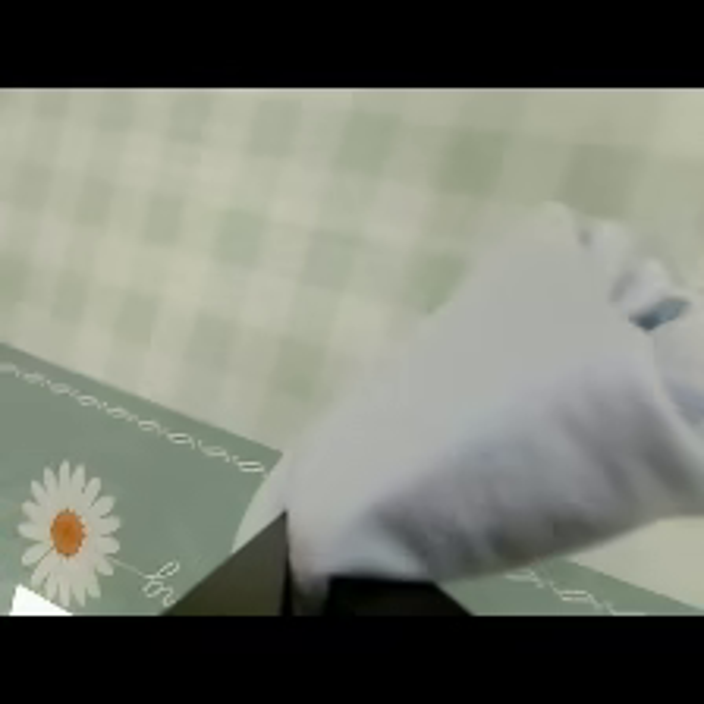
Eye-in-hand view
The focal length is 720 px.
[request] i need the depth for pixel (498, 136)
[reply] about 450 mm
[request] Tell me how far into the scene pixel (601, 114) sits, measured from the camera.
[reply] about 420 mm
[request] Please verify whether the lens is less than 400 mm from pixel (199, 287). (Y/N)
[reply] N
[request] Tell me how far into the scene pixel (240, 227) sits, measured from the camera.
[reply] about 551 mm
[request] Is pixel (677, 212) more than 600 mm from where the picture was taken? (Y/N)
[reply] N
